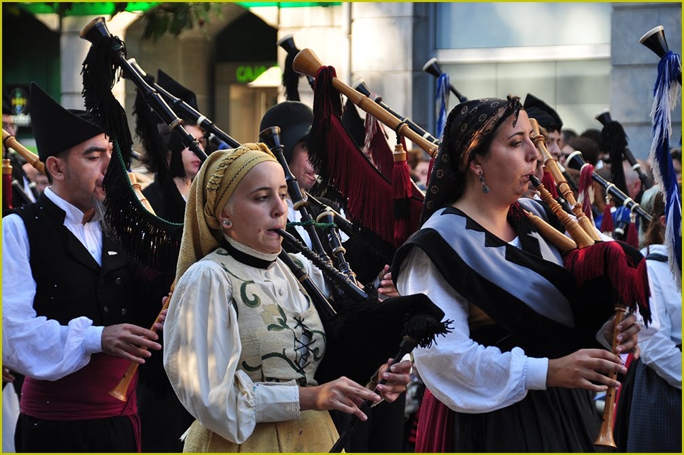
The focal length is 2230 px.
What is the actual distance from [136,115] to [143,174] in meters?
4.08

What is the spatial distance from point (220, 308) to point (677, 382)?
17.6 ft

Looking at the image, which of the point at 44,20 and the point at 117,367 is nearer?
the point at 117,367

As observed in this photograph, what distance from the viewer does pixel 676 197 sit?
8055mm

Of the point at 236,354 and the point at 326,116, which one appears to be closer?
the point at 236,354

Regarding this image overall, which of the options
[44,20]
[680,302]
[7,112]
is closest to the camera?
[680,302]

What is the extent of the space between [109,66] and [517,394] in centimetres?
278

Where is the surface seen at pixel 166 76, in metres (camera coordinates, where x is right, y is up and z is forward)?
(-0.97, 0.84, 12.30)

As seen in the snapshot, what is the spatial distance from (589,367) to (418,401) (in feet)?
23.5

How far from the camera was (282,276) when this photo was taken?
7.03 m

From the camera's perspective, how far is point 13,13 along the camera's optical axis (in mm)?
29594

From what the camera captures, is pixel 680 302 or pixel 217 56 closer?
pixel 680 302

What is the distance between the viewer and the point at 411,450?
13.5m

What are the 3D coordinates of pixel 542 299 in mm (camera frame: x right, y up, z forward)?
(643, -233, 7152)

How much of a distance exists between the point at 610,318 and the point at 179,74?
23241 millimetres

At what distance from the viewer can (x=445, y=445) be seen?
7379mm

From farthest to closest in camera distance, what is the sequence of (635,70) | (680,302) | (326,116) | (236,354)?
1. (635,70)
2. (680,302)
3. (326,116)
4. (236,354)

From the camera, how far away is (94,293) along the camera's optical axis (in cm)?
950

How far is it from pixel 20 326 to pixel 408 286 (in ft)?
7.80

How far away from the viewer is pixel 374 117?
915cm

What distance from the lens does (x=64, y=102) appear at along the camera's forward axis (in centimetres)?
2783

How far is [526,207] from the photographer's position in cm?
797

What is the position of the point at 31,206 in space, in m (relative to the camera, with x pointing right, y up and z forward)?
(-1.34, 0.09, 9.59)
